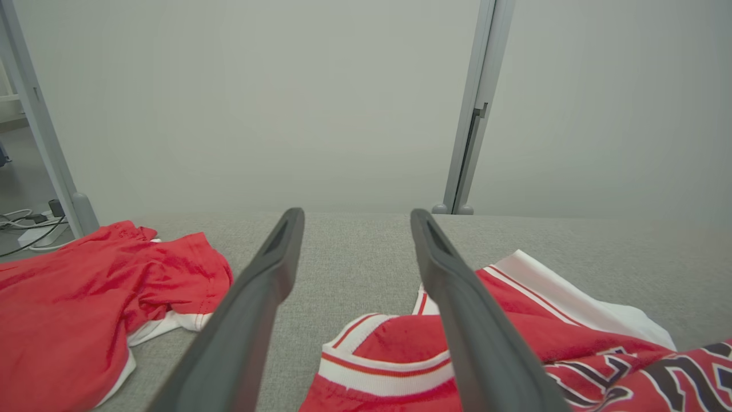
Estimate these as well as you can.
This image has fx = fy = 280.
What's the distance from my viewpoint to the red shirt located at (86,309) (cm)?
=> About 21 cm.
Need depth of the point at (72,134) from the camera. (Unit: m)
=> About 0.63 m.
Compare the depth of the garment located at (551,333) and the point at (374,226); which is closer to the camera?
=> The garment located at (551,333).
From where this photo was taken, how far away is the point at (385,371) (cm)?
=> About 18 cm.
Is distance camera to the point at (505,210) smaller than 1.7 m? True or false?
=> True.
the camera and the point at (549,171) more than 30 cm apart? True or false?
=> True.
